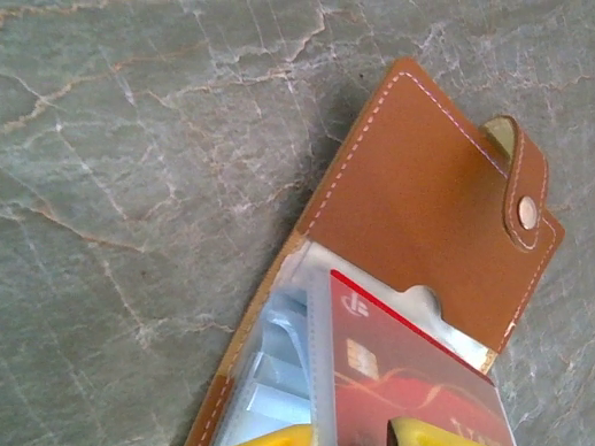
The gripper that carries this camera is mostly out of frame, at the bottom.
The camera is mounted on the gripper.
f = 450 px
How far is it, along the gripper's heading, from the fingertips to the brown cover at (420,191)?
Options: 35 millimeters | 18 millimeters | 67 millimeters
67 millimeters
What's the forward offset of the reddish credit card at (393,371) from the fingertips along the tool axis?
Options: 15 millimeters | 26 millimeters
26 millimeters
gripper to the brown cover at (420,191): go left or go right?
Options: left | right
right
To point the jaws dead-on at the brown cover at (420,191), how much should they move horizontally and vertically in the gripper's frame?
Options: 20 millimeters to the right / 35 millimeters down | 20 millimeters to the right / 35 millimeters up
20 millimeters to the right / 35 millimeters up
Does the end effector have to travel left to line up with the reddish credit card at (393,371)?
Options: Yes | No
No
